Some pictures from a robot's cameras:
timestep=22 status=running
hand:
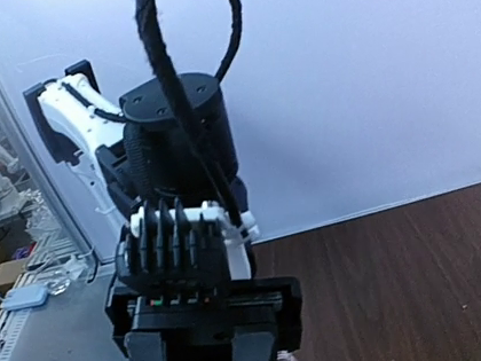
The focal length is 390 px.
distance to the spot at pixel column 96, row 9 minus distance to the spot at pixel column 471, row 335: 6 inches
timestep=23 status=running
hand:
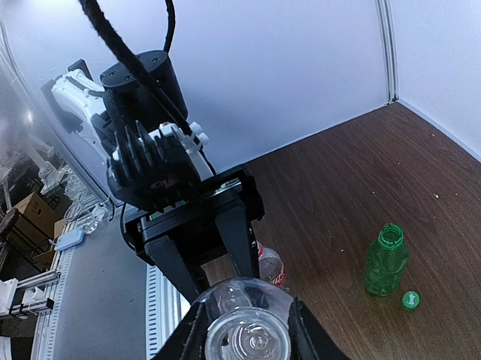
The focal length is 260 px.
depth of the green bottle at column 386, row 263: 11 inches
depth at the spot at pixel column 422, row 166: 19 inches
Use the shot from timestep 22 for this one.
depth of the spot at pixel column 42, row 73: 25 inches
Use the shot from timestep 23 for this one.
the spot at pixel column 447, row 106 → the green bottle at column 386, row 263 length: 20 inches
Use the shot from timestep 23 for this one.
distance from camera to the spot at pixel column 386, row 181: 20 inches
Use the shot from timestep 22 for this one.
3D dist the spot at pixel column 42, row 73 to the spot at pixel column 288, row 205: 22 inches
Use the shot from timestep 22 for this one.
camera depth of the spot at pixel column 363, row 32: 25 inches
